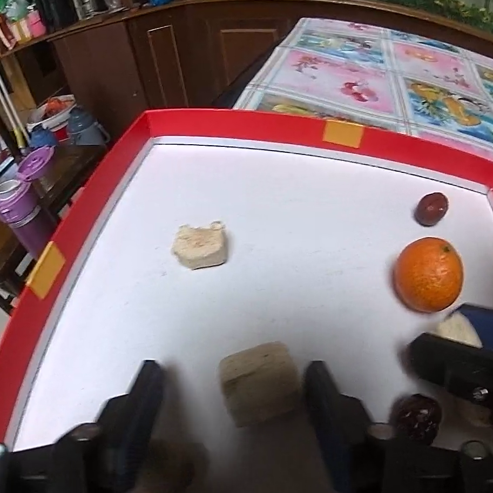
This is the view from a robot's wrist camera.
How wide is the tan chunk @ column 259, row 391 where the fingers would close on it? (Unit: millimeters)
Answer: 26 millimeters
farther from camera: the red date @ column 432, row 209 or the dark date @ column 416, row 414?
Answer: The red date
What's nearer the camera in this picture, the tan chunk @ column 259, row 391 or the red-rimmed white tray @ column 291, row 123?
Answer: The tan chunk
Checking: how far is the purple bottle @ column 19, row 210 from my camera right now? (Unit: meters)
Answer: 0.369 meters
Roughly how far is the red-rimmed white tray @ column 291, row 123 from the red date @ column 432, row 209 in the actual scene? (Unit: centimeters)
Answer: 10.1 centimeters
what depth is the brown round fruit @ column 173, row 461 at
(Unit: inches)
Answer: 4.0 inches
